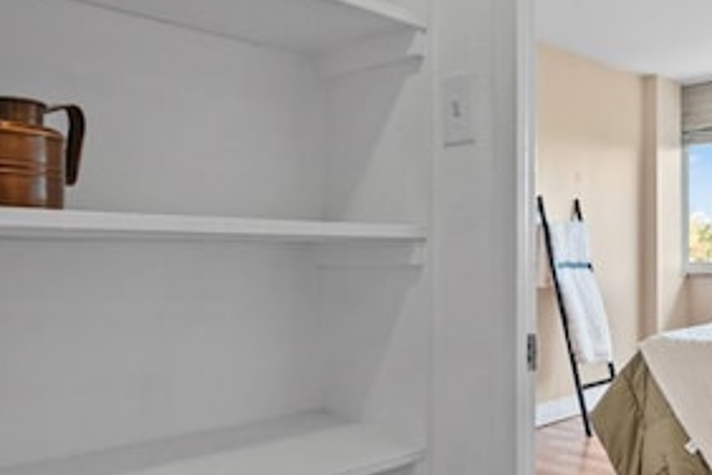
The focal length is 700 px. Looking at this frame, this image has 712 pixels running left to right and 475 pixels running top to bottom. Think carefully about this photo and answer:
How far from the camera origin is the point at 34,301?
3.71ft

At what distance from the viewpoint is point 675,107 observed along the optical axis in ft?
17.1

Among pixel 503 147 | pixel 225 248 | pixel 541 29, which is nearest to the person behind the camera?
pixel 503 147

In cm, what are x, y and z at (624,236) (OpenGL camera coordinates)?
(195, 1, -484)

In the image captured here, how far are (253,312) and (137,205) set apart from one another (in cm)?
29

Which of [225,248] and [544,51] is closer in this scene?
[225,248]

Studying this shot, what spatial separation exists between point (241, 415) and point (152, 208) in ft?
1.36

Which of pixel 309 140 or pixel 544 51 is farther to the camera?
pixel 544 51

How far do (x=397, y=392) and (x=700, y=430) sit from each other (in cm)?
149

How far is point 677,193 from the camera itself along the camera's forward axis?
5224mm

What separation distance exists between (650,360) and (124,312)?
1.92 meters

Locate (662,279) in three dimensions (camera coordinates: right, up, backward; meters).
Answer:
(2.30, -0.31, -4.98)

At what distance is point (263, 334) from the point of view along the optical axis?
1.38 metres

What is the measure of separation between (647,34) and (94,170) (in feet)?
12.3

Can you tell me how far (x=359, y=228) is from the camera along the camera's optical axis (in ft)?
3.73

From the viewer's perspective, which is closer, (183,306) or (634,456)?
(183,306)

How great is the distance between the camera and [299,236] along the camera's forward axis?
3.50 feet

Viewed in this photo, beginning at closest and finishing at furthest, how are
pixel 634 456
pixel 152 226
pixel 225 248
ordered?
pixel 152 226, pixel 225 248, pixel 634 456

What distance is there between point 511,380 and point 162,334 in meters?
0.60

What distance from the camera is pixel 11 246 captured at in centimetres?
112

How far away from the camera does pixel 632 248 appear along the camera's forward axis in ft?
16.2

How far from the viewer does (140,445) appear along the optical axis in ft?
3.99

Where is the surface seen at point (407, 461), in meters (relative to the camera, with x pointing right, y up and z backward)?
(0.09, -0.38, -1.20)
